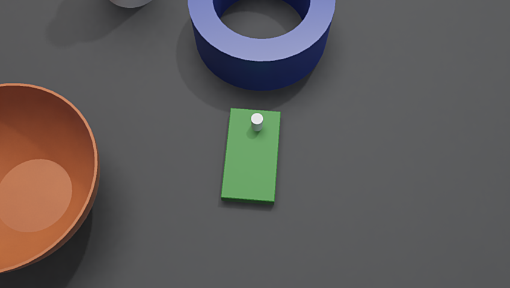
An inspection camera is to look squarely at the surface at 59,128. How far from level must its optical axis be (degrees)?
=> 37°
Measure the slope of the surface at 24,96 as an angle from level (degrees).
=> 75°
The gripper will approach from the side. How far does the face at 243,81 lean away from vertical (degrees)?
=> 0°
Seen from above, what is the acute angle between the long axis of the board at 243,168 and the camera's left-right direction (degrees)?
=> 85°
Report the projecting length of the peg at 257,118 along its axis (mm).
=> 14 millimeters
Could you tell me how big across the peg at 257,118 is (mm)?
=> 9 millimeters
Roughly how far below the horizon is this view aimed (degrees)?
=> 69°
